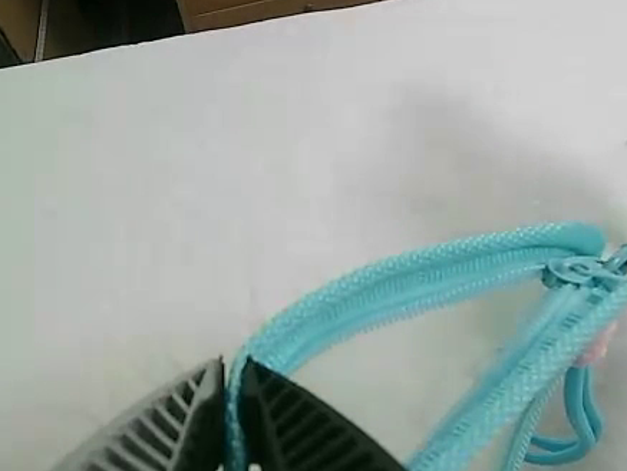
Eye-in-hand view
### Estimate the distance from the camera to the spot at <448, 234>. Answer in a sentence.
It's roughly 0.364m from the lens.

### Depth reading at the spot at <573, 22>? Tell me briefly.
0.439m from the camera.

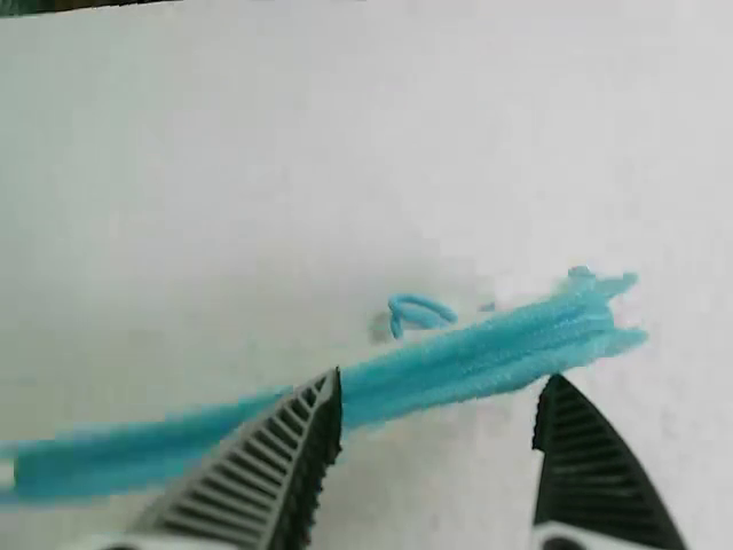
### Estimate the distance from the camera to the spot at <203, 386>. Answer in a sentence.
It's roughly 0.288m from the lens.

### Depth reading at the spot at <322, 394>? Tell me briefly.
0.119m from the camera.

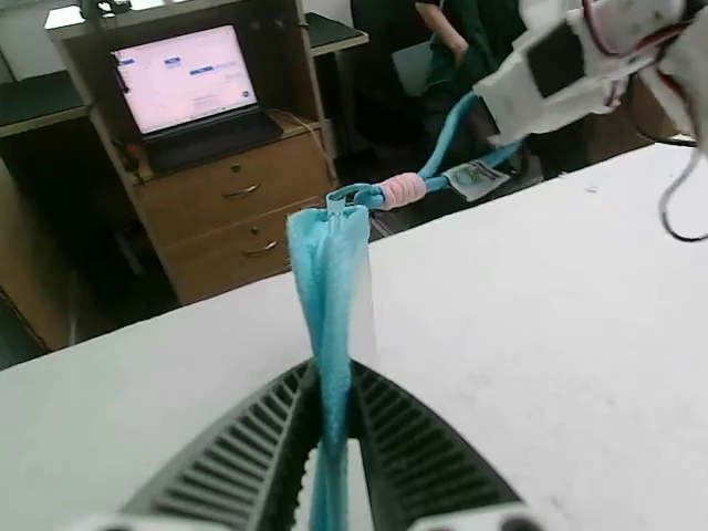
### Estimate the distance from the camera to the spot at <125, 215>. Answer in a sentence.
It's roughly 1.789m from the lens.

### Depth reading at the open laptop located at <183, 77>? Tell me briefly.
1.296m from the camera.

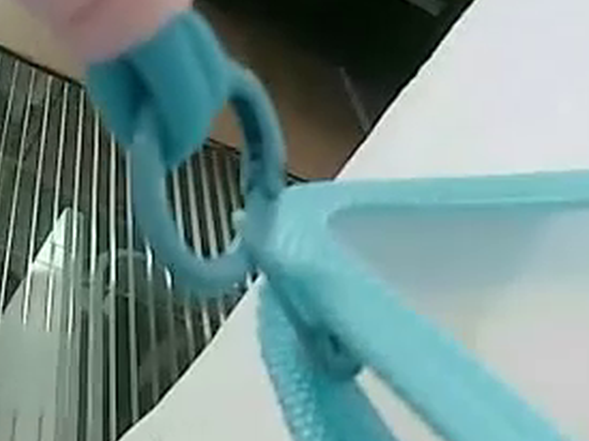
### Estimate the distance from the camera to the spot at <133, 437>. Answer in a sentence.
It's roughly 0.670m from the lens.

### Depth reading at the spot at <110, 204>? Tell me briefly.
1.011m from the camera.

